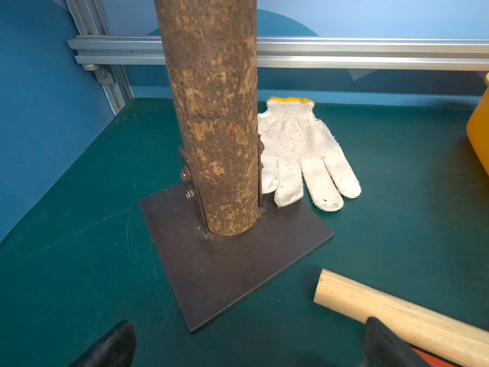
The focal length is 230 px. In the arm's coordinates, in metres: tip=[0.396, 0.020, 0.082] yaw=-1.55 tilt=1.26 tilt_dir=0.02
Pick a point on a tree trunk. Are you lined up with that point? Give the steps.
Tree trunk: at (207, 112)
Going straight down, the gripper lands at: (248, 363)
Error right in the picture: about -0.020 m
Error up in the picture: about 0.084 m
Picture right, in the arm's axes = (cos(yaw), sin(yaw)) = (cos(-1.55), sin(-1.55)) = (0.021, -1.000)
Picture up, in the arm's axes = (-sin(yaw), cos(yaw)) = (1.000, 0.021)
Move = error right * picture right + error up * picture up = -0.020 * (0.021, -1.000) + 0.084 * (1.000, 0.021) = (0.084, 0.022) m
Goal = tip + move = (0.396, 0.020) + (0.084, 0.022) = (0.480, 0.042) m
Length of the move = sqrt(0.084^2 + 0.022^2) = 0.087 m
Lined up (within 0.02 m)? 0.087 >= 0.02, so no
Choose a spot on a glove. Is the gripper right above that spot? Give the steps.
Glove: at (300, 155)
Going straight down, the gripper lands at: (248, 363)
Error right in the picture: about 0.064 m
Error up in the picture: about 0.192 m
Picture right, in the arm's axes = (cos(yaw), sin(yaw)) = (cos(-1.55), sin(-1.55)) = (0.021, -1.000)
Picture up, in the arm's axes = (-sin(yaw), cos(yaw)) = (1.000, 0.021)
Move = error right * picture right + error up * picture up = 0.064 * (0.021, -1.000) + 0.192 * (1.000, 0.021) = (0.193, -0.060) m
Goal = tip + move = (0.396, 0.020) + (0.193, -0.060) = (0.589, -0.040) m
Length of the move = sqrt(0.193^2 + (-0.060)^2) = 0.202 m
Lined up (within 0.02 m)? 0.202 >= 0.02, so no
